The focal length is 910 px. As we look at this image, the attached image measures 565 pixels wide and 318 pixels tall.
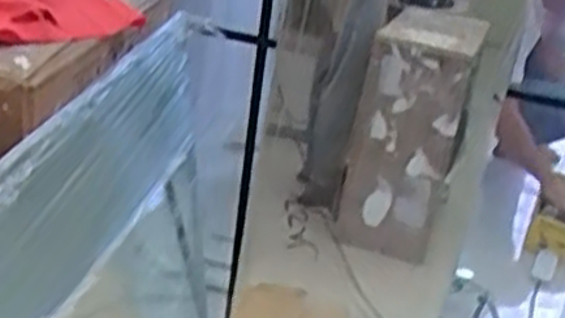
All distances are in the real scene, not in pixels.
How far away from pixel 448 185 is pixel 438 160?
0.089 metres

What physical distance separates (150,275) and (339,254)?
0.736 metres

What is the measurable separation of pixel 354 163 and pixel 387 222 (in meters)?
0.196

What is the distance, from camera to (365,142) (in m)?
2.535

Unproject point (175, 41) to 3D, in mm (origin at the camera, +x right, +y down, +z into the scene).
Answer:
(-191, -209, 1612)

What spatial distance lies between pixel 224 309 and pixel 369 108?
737 mm

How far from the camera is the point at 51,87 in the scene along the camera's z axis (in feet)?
3.947

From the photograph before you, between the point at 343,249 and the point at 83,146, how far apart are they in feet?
4.526

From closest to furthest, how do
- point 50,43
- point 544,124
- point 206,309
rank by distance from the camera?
point 50,43 → point 206,309 → point 544,124

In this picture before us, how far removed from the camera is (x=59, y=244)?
1.284m

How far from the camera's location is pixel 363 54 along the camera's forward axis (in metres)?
2.610

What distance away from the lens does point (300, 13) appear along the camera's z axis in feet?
9.523

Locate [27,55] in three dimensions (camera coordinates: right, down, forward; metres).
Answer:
(-0.345, -0.140, 1.231)

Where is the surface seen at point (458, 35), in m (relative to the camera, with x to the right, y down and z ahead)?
(0.504, -0.351, 2.591)

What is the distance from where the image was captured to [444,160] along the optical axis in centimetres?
251.2

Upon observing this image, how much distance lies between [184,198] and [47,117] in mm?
728

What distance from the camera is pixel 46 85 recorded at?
1200 millimetres

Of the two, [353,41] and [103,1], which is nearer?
[103,1]

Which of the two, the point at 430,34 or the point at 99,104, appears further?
the point at 430,34

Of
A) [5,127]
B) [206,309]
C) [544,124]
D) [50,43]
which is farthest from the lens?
[544,124]

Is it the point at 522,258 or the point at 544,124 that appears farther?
the point at 544,124

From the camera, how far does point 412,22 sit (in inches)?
111.97

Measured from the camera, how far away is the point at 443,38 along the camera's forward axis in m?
2.633
